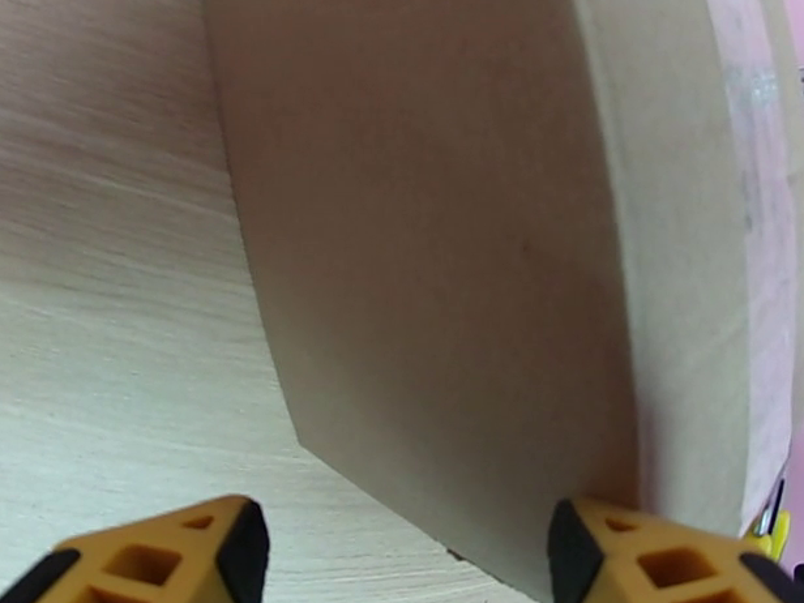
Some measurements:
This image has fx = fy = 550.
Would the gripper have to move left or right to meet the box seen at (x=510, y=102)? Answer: right
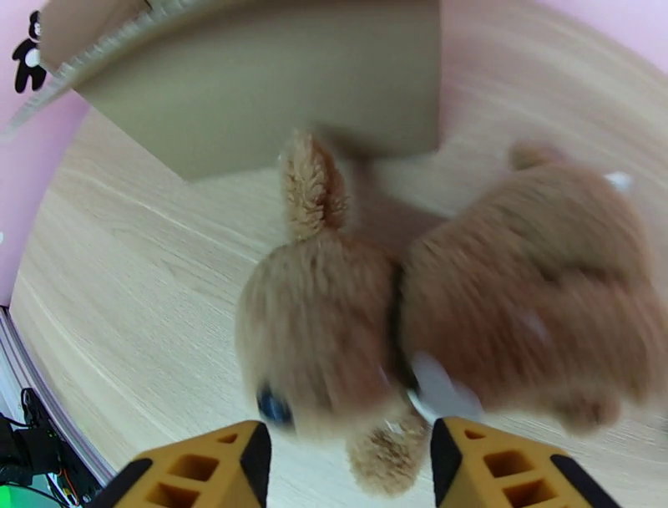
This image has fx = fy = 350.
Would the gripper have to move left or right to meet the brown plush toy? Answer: right
